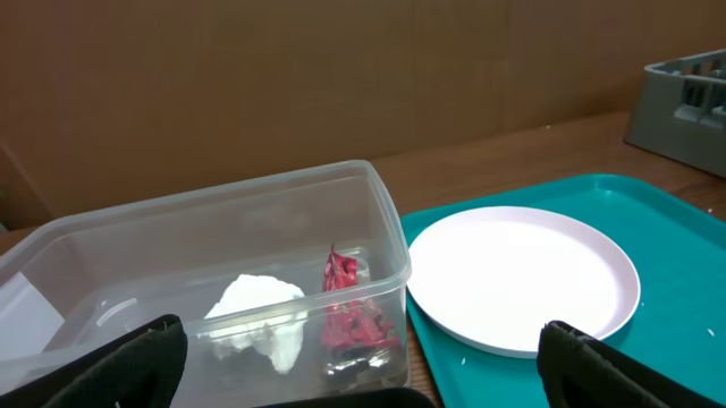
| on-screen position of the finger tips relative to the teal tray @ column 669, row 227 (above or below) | below |
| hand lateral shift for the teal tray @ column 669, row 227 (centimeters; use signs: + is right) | 30.3 |
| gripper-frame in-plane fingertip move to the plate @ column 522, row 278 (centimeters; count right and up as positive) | [14.1, -12.9] |
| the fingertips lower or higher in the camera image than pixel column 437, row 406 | higher |
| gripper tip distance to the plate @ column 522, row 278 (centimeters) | 27.2 |
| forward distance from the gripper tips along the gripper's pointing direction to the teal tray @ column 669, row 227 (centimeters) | 24.4 |
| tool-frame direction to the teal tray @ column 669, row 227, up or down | down |
